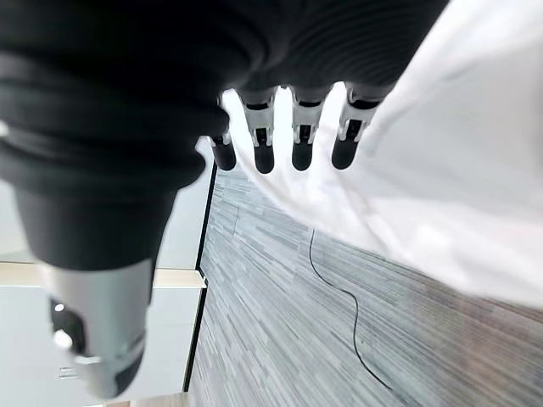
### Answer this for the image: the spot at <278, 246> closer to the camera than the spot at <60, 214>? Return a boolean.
False

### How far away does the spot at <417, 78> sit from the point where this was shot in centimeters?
The camera is 21.8 cm from the spot at <417, 78>.

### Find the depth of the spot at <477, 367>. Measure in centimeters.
I'd say 54.3 cm.

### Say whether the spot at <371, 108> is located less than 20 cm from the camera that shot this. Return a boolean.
True

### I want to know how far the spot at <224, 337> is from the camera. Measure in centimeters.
The spot at <224, 337> sits about 176.0 cm away.

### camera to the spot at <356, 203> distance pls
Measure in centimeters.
The camera is 22.3 cm from the spot at <356, 203>.

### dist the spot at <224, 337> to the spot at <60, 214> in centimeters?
approx 189.1 cm

